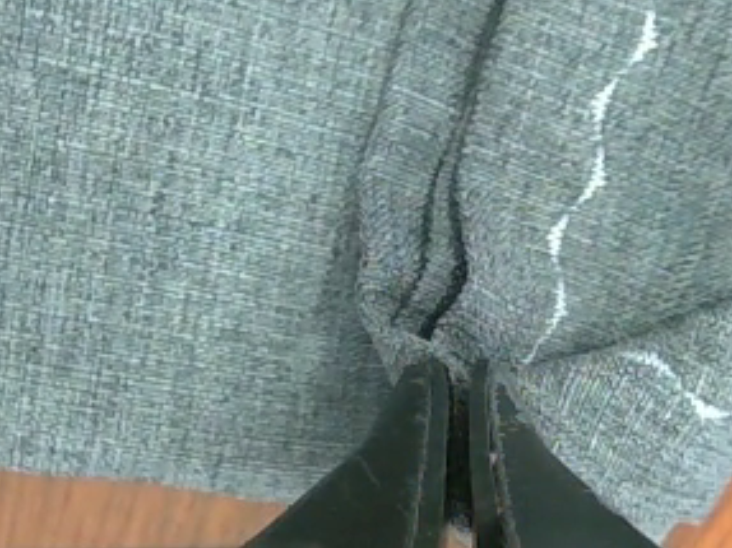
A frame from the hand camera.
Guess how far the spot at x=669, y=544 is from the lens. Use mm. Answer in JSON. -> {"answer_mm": 202}
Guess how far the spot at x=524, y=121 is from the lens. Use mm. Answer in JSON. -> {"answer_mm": 152}
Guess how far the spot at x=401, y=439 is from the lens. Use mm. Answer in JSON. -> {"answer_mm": 112}
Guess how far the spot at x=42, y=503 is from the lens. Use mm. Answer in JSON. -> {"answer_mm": 180}
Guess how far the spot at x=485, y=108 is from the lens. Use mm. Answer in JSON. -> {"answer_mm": 152}
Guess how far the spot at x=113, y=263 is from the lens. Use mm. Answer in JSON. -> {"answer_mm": 161}
